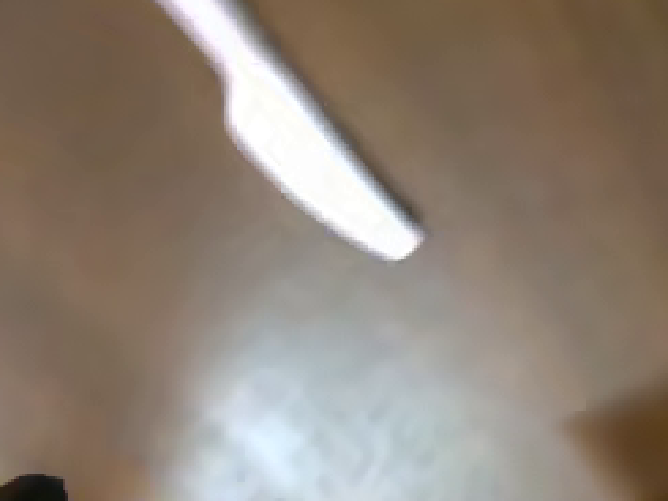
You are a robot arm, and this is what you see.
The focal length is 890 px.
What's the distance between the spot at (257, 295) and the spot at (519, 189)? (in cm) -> 9.5 cm
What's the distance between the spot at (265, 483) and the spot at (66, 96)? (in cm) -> 17.0 cm
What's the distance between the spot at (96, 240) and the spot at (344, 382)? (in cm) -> 9.9 cm
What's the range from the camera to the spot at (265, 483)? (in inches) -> 14.2 in
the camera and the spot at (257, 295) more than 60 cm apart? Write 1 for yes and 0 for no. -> 0
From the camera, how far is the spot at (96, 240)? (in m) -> 0.300 m
